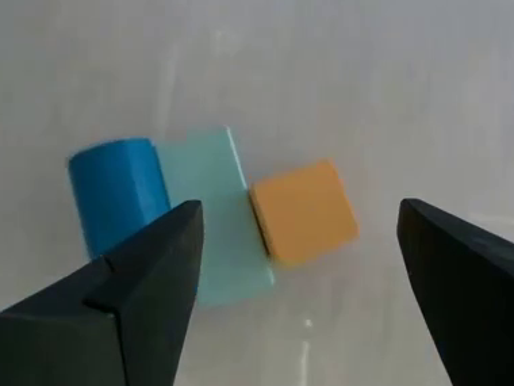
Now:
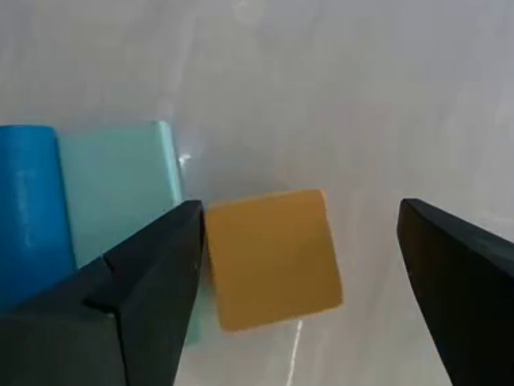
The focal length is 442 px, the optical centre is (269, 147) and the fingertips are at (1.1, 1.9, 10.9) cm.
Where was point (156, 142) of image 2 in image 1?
[224, 143]
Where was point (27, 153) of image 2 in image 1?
[135, 161]
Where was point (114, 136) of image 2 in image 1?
[193, 142]
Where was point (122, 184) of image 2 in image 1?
[203, 177]
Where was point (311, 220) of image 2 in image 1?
[327, 181]
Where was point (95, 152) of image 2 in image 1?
[180, 155]
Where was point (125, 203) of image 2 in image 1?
[206, 190]
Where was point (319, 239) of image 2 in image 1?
[335, 193]
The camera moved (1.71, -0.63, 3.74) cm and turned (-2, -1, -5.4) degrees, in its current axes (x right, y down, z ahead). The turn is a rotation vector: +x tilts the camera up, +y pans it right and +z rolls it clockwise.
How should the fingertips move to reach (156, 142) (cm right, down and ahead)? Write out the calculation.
In image 1: (224, 143)
Lens distortion: small
With the camera's turn undone = (224, 143) rotated by (2, 1, 5.4) degrees = (233, 124)
Parallax in x = 233 - 156 = 77 px
Pixels from centre = 233 - 269 = -36 px
Depth = (focal length * move right - pixels from centre * move ahead) / parallax = (442 * 1.71 - (-36) * 3.74) / 77 = (755.82 - (-134.64)) / 77 = 890.46 / 77 = 11.6 cm
Right of the camera = (x - centre x) * depth / focal length = (156 - 269) * 11.6 / 442 = -3.0 cm
Down from the camera = (y - centre y) * depth / focal length = (142 - 147) * 11.6 / 442 = -0.1 cm
From the fingertips = (right, down, depth) - fingertips = (-3.0, -0.1, 11.6) - (1.1, 1.9, 10.9) = (-4.1, -2.0, 0.7) cm
Between the fingers? maybe
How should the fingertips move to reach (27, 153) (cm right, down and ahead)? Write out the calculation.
In image 1: (135, 161)
Lens distortion: small
With the camera's turn undone = (135, 161) rotated by (2, 1, 5.4) degrees = (143, 133)
Parallax in x = 143 - 27 = 116 px
Pixels from centre = 143 - 269 = -126 px
Depth = (focal length * move right - pixels from centre * move ahead) / parallax = (442 * 1.71 - (-126) * 3.74) / 116 = (755.82 - (-471.24)) / 116 = 1227.06 / 116 = 10.6 cm
Right of the camera = (x - centre x) * depth / focal length = (27 - 269) * 10.6 / 442 = -5.8 cm
Down from the camera = (y - centre y) * depth / focal length = (153 - 147) * 10.6 / 442 = 0.1 cm
From the fingertips = (right, down, depth) - fingertips = (-5.8, 0.1, 10.6) - (1.1, 1.9, 10.9) = (-6.9, -1.8, -0.3) cm
Between the fingers? no
